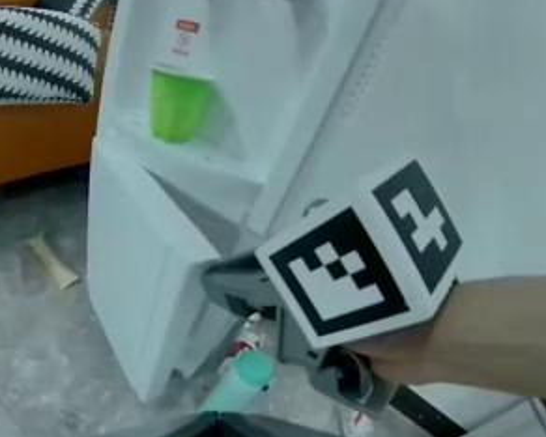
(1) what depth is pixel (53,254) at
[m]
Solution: 0.591
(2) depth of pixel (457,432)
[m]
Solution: 0.629
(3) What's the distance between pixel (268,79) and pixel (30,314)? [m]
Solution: 0.638
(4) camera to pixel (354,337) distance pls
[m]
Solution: 0.130
